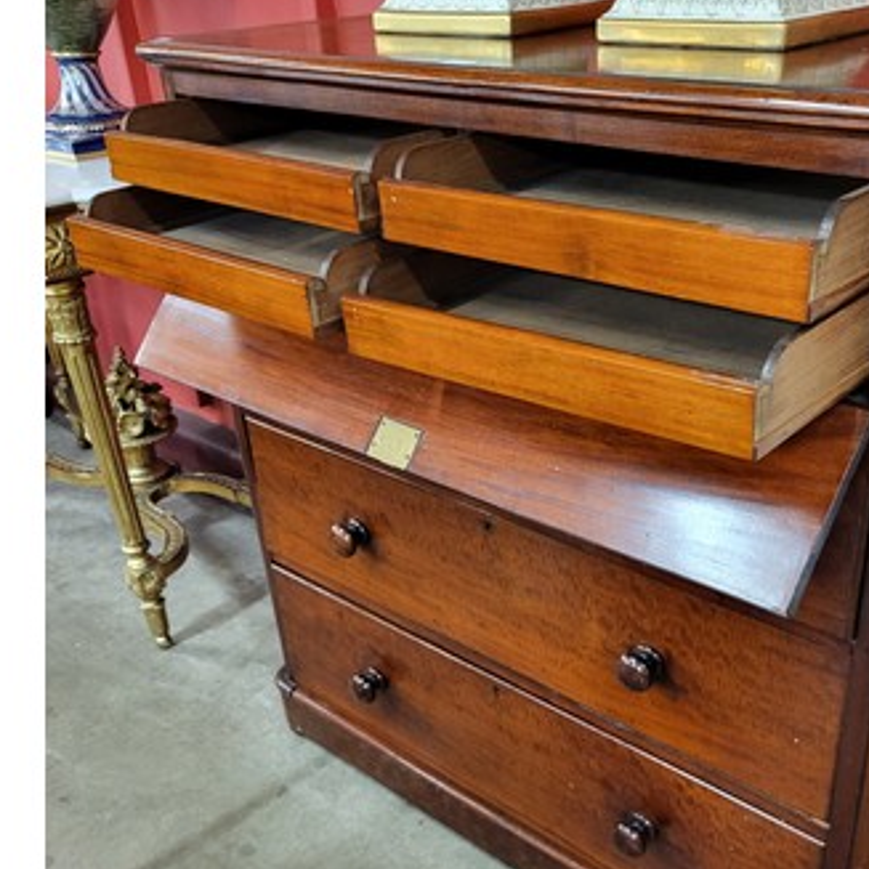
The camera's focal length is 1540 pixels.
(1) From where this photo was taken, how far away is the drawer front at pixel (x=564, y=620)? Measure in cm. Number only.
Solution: 195.1
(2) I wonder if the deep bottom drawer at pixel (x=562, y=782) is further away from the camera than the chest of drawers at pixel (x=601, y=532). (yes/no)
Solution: Yes.
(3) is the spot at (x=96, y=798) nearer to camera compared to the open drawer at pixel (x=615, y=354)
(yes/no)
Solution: No.
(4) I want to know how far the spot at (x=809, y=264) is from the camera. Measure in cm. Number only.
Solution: 140.4
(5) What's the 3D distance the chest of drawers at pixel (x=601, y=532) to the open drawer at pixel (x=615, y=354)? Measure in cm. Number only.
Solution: 24.5
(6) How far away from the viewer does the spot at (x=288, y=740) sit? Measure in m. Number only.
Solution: 2.685
